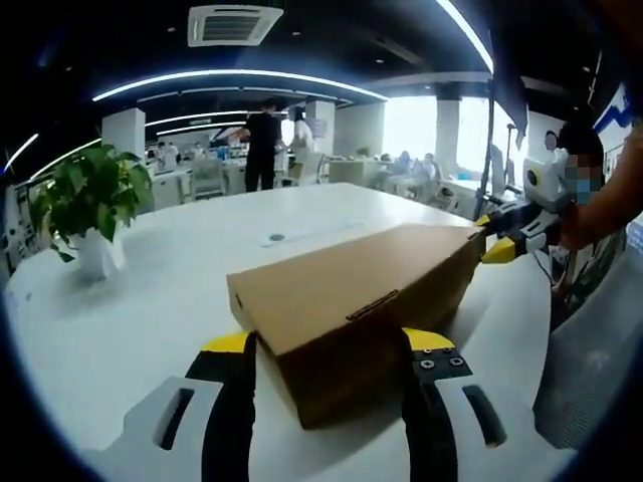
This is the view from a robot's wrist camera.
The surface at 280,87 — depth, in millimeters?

around 4285 millimeters

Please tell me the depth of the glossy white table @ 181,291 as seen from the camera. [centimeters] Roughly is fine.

around 30 centimeters

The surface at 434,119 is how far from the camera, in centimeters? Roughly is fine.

around 395 centimeters

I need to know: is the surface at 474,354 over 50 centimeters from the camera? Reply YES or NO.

NO

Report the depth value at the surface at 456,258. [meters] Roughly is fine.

around 0.17 meters

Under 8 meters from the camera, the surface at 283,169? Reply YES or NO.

YES

